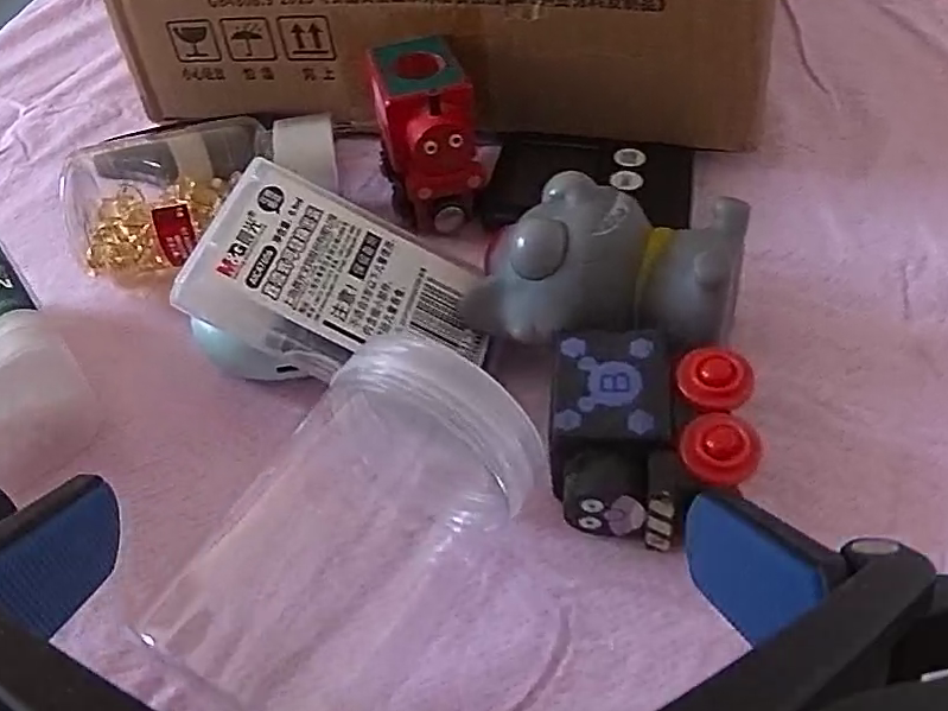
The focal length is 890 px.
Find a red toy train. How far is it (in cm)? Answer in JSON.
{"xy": [425, 137], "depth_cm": 27.0}
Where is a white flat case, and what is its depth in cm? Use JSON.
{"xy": [318, 261], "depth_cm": 24.1}
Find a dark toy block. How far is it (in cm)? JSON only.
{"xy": [615, 433], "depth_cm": 19.9}
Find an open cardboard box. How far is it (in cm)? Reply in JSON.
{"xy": [460, 30], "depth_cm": 29.6}
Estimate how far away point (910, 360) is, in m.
0.232
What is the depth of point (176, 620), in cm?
20.8
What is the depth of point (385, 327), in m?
0.237
